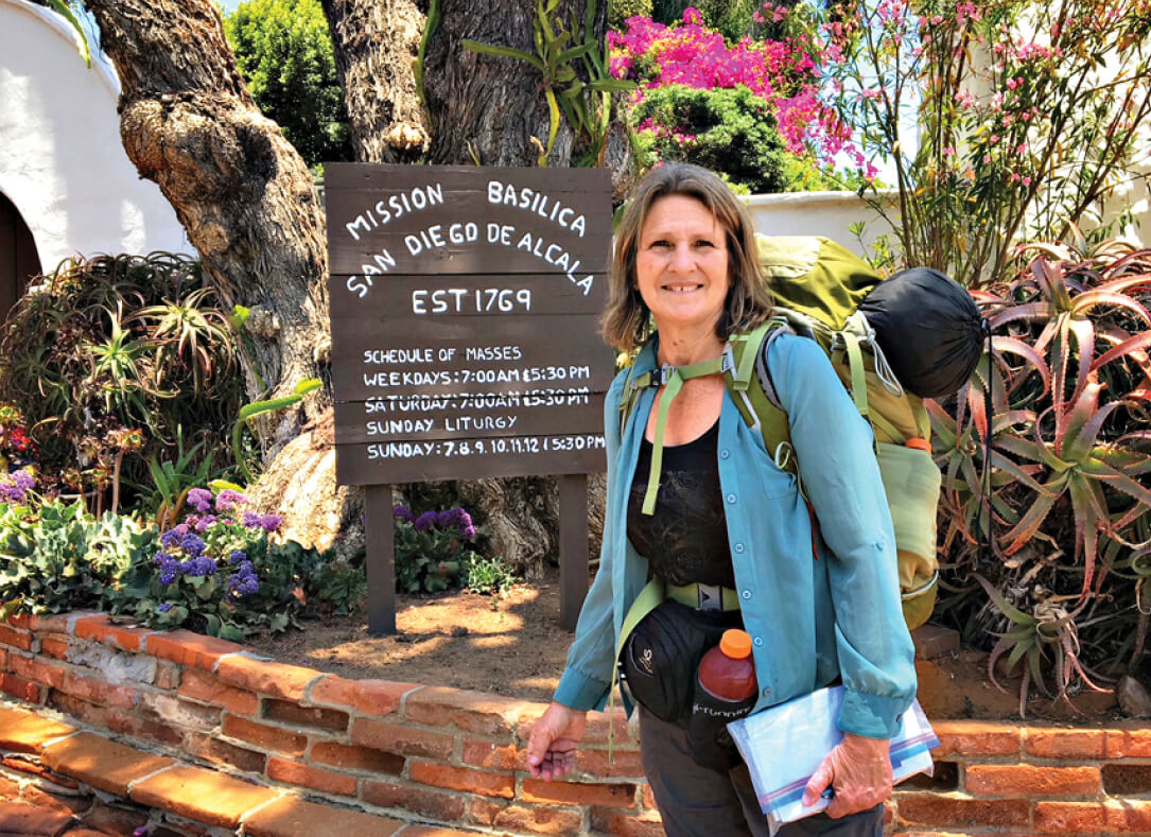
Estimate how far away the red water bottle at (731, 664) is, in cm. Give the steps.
Opposite edges: (730, 628), (730, 701)
Physical size: about 11.7 cm
Size in pixels = 701 - 628 = 73 px
Focal length: about 960 px
Distance from the camera = focal length * physical size / size in pixels = 960 * 11.7 / 73 = 153.9 cm
